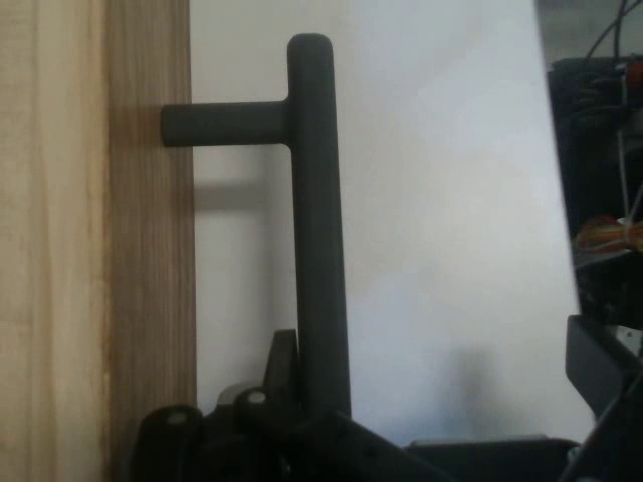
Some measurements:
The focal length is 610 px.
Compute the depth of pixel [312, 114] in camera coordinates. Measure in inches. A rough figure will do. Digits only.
7

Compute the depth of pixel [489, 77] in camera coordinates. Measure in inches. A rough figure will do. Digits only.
11

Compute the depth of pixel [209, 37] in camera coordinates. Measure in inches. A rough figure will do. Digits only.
11

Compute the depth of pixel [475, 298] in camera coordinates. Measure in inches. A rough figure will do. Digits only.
10

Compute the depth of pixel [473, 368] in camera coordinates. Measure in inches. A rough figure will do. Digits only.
10

